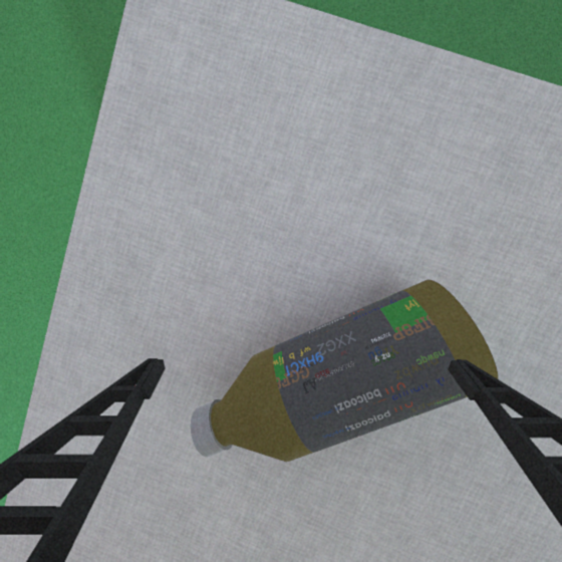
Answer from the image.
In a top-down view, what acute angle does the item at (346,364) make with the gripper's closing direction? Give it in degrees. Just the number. 26
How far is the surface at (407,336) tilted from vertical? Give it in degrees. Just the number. 55
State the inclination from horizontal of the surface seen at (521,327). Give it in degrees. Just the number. 0
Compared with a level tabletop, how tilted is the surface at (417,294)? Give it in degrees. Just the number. 74
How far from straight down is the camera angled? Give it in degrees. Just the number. 9
